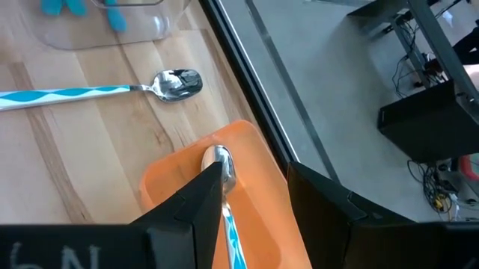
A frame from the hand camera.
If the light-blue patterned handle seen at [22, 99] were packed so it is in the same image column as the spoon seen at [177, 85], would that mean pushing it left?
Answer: no
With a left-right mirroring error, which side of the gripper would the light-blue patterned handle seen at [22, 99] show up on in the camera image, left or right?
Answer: right
